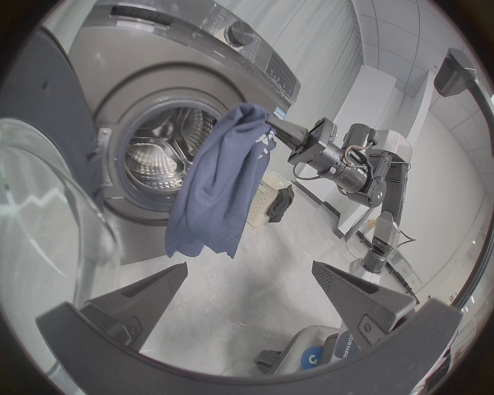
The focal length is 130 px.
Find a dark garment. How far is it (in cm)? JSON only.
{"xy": [283, 200], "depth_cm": 82.3}
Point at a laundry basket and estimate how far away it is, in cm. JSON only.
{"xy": [254, 220], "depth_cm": 94.2}
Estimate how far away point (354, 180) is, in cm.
19.6
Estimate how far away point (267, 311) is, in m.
0.512
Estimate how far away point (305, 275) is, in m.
0.801
